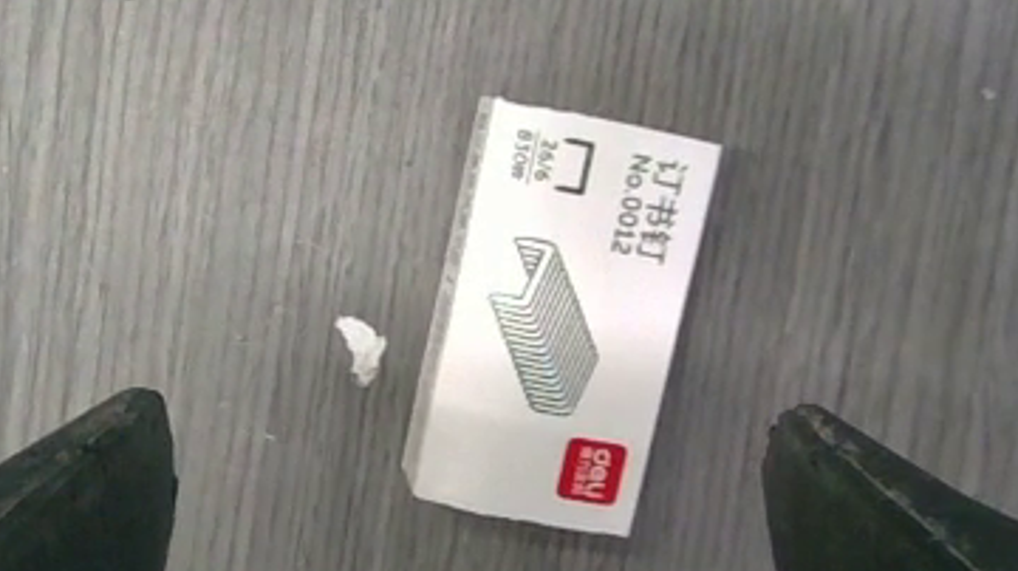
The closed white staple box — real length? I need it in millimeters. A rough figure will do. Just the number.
53
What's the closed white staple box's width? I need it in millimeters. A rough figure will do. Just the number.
32
